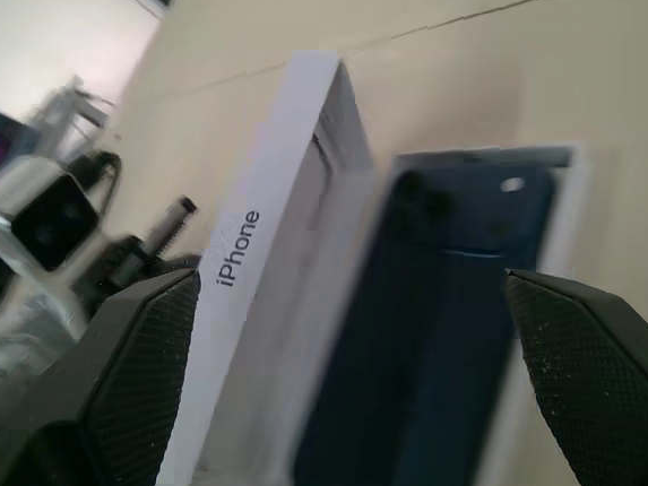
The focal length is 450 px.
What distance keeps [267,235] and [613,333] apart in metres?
0.122

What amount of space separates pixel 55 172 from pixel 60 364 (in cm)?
19.3

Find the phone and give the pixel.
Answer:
(443, 352)

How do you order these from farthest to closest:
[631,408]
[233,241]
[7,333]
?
[7,333], [233,241], [631,408]

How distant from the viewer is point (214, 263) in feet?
0.573

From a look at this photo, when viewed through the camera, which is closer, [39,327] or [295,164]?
[295,164]

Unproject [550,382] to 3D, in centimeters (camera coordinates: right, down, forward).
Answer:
(4.2, 2.6, 8.4)

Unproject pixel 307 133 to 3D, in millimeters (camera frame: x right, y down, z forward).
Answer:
(-7, -45, 184)

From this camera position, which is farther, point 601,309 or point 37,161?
point 37,161

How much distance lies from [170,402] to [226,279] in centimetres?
9.0

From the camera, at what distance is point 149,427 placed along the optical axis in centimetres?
7.0

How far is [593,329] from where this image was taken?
0.071m

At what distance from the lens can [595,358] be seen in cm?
7.0

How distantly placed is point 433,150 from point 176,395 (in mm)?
201

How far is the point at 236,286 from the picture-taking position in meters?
0.165

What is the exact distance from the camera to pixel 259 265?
0.166 meters

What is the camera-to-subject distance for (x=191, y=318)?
9.6 centimetres

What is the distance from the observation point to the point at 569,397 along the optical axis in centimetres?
7.7
